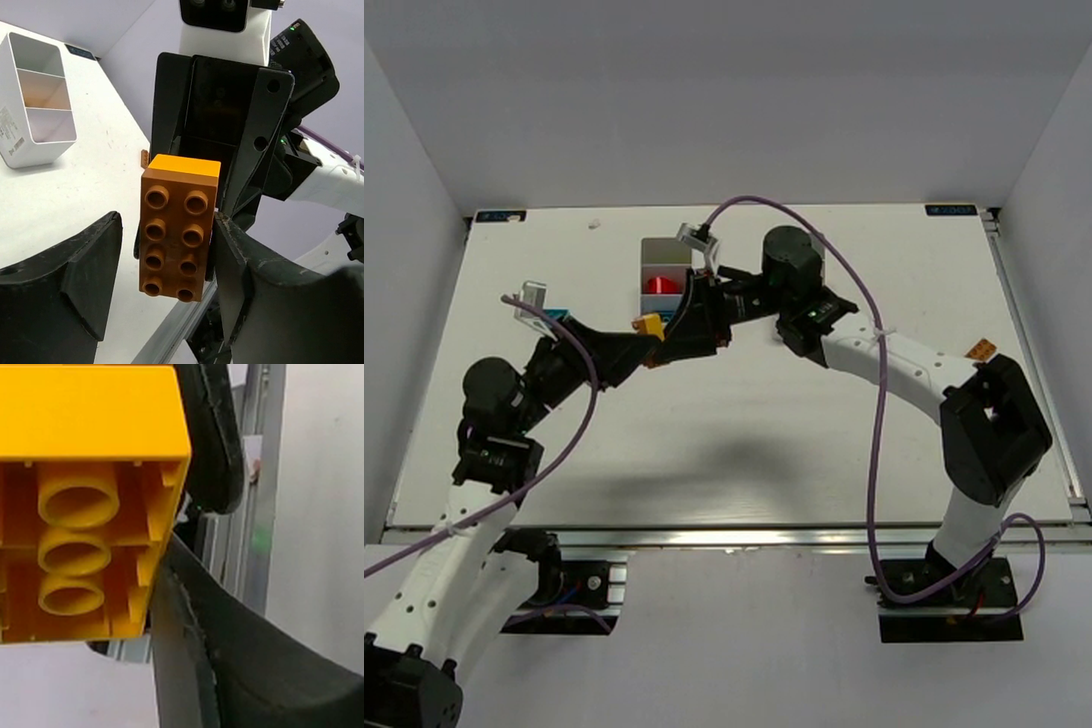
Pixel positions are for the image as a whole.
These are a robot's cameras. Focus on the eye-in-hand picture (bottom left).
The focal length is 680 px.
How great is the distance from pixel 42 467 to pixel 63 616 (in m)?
0.04

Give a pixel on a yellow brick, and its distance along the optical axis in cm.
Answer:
[78,460], 9.8 cm

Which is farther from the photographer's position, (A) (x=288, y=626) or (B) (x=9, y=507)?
(A) (x=288, y=626)

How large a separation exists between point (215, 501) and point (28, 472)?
46mm

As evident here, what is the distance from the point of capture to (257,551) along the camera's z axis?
19.70 inches

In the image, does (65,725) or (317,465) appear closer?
(317,465)

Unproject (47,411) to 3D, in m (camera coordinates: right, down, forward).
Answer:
(-0.020, -0.020, 0.100)

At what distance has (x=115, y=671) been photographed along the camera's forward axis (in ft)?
1.74

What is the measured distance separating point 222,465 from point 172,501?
33 millimetres

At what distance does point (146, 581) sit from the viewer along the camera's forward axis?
12.8cm

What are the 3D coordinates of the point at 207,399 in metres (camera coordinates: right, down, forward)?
(0.005, -0.030, 0.138)

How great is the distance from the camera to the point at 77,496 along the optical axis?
11.2 cm

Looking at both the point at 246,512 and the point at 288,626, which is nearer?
the point at 288,626

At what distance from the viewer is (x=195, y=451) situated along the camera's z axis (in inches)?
5.66

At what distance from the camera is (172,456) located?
0.328 feet

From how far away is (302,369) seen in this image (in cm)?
54.4

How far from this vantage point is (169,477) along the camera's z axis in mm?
105
